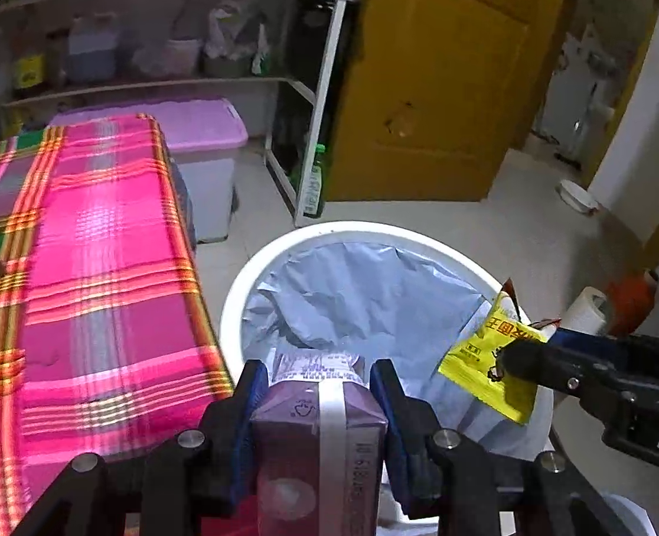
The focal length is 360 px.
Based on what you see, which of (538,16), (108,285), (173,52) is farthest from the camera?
(538,16)

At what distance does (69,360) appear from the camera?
0.455 ft

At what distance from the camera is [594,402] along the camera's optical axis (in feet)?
0.34

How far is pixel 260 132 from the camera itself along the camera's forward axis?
1.31 metres

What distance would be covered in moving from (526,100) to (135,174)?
1.50 metres

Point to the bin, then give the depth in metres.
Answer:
(266,258), 0.256 metres

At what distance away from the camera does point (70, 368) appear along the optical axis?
13.6cm

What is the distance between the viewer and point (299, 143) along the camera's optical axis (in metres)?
1.11

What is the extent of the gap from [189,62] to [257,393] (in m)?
1.08

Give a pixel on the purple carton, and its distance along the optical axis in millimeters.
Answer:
(319, 459), 87 millimeters

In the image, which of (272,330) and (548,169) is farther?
(548,169)

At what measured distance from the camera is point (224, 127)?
806 millimetres

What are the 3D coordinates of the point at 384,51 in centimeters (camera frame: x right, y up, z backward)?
(16.3, 62.9, -91.2)

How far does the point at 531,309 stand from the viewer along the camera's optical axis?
1.07 m

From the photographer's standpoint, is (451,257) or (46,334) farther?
(451,257)

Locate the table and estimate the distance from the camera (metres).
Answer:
[101,276], 0.181 metres

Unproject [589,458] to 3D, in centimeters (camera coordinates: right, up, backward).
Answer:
(63.6, -45.8, -62.3)

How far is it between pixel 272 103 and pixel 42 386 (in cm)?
127.8

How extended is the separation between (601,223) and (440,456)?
2523mm

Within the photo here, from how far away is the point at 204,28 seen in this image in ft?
3.07
